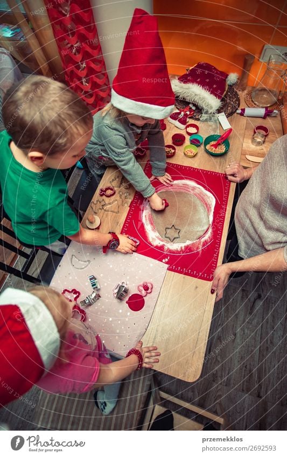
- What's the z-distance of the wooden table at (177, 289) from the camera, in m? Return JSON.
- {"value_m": 1.19}
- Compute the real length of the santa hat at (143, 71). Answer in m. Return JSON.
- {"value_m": 0.38}
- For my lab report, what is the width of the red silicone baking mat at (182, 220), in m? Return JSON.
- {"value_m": 0.39}
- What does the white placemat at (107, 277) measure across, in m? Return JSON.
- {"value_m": 0.44}
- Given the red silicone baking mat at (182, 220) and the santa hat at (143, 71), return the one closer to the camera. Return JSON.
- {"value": "santa hat"}
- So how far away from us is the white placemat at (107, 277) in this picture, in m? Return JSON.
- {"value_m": 1.23}
